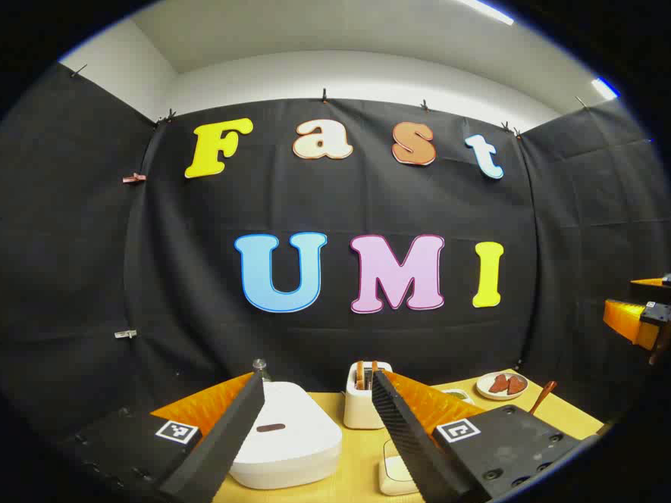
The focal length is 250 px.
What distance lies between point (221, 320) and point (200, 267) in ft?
0.77

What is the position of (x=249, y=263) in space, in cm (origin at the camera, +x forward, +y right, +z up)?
(81.2, -30.0, -4.8)

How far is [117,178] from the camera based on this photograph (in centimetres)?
67.2

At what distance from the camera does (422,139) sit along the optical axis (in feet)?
2.98

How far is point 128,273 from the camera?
28.50 inches

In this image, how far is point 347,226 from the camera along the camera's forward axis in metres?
0.86

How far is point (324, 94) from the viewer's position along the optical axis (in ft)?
3.00

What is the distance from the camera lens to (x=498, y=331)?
2.665ft

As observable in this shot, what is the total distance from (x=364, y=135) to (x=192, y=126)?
793 millimetres

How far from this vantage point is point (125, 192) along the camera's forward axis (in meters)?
0.73

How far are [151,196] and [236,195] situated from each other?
1.351ft

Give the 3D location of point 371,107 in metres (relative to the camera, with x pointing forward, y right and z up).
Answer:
(0.927, 0.184, 0.756)

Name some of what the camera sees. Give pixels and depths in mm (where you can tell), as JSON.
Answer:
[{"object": "toaster", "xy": [367, 397]}, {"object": "white rice cooker", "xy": [285, 438]}, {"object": "small bottle", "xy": [259, 366], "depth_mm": 488}]

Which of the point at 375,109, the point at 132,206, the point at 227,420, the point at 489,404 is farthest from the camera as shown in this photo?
the point at 375,109

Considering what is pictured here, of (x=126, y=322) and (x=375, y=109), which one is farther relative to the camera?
(x=375, y=109)

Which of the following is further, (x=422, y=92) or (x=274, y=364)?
(x=422, y=92)

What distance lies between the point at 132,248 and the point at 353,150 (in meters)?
1.02

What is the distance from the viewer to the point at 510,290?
2.709 feet
